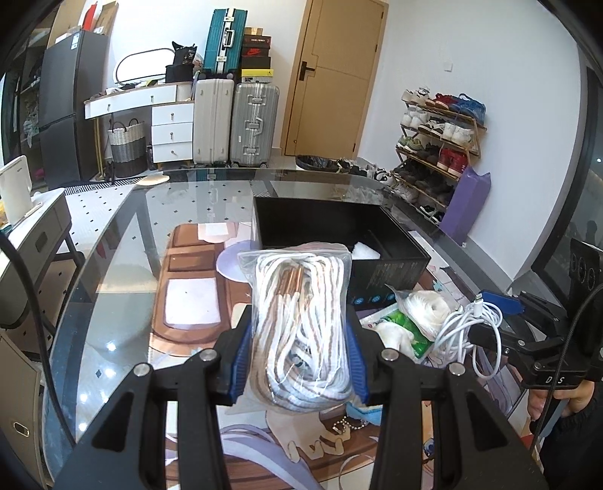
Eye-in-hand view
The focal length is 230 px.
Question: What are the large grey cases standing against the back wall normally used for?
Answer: Carrying belongings when travelling

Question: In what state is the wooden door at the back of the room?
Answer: Shut

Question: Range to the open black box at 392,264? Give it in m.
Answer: 0.20 metres

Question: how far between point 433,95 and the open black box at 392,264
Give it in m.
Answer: 1.97 metres

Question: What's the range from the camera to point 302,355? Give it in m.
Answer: 0.10 metres

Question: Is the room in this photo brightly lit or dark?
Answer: The room is brightly lit.

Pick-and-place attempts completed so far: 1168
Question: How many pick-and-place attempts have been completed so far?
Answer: So far, 1168 pick-and-place attempts have been completed.

